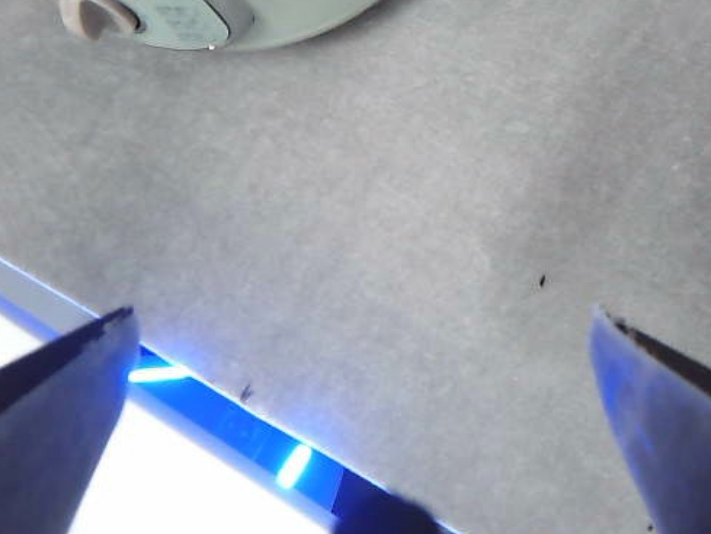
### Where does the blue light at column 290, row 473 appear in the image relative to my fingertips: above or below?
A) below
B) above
A)

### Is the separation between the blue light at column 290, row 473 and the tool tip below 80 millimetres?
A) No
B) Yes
B)

